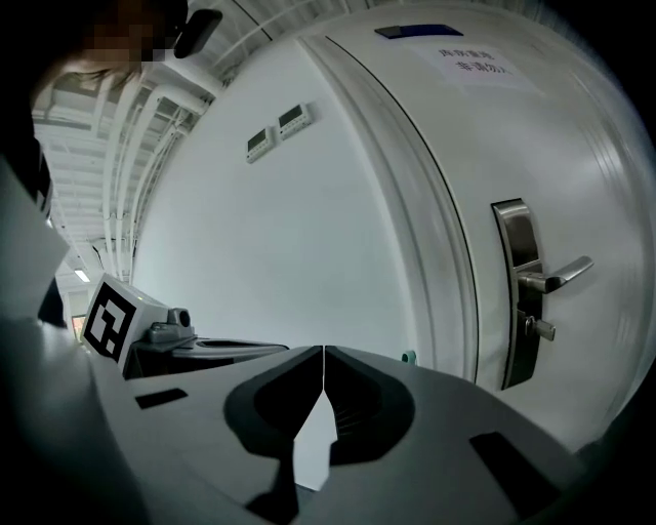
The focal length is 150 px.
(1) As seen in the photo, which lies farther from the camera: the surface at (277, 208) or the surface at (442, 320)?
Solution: surface at (277, 208)
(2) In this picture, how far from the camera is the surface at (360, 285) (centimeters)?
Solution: 24.8
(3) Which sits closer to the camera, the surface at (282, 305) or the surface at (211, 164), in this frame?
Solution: surface at (282, 305)
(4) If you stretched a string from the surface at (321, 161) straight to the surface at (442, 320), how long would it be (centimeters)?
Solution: 33.8
